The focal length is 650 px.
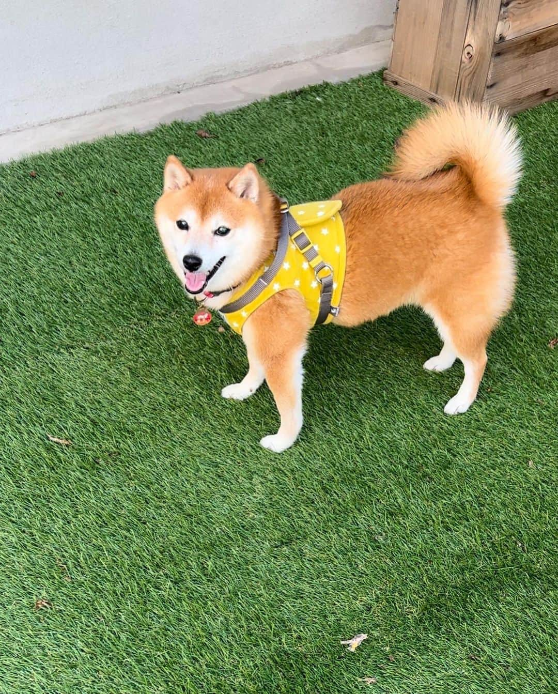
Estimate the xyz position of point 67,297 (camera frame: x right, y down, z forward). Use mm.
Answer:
(-959, -223, 2973)

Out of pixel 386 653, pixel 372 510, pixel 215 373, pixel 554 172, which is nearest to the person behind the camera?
pixel 386 653

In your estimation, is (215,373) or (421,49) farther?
(421,49)

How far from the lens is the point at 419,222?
7.24 feet

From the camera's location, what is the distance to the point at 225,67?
15.1 ft

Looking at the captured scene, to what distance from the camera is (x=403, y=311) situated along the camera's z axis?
119 inches

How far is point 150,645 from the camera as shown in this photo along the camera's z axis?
6.12 feet

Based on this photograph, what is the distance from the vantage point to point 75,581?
2.00m

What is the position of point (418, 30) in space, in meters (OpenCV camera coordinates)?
(0.90, -2.04, 4.22)

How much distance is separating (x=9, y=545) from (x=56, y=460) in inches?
13.5

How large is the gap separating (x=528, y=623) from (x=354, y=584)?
1.70 ft

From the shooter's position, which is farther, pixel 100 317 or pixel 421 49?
pixel 421 49

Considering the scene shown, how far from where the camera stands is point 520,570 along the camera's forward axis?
6.75 ft

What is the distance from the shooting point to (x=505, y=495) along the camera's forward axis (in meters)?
2.28

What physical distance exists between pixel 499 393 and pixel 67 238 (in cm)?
219

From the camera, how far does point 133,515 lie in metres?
2.19

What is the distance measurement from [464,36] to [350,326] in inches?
88.8

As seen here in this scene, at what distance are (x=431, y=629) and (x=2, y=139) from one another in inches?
145

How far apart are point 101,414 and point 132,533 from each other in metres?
0.54

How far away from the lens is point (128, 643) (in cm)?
187

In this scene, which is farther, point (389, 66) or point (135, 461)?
point (389, 66)

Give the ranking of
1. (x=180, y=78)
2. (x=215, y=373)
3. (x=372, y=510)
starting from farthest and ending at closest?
(x=180, y=78) > (x=215, y=373) > (x=372, y=510)

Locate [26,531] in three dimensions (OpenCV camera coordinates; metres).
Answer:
(-0.82, 0.60, 2.12)
